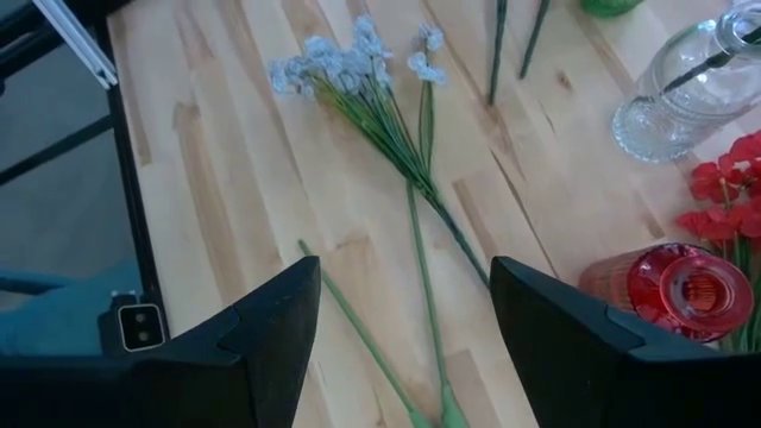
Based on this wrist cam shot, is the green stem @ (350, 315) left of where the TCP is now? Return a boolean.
true
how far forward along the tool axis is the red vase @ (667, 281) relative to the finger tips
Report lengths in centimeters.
Approx. 6.4 cm.
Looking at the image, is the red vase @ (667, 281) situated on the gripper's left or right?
Right.
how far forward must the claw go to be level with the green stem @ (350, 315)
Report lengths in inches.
Looks like 7.8 in.
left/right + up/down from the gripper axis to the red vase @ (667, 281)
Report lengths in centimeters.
You'd move 12.7 cm to the right and 4.0 cm down.
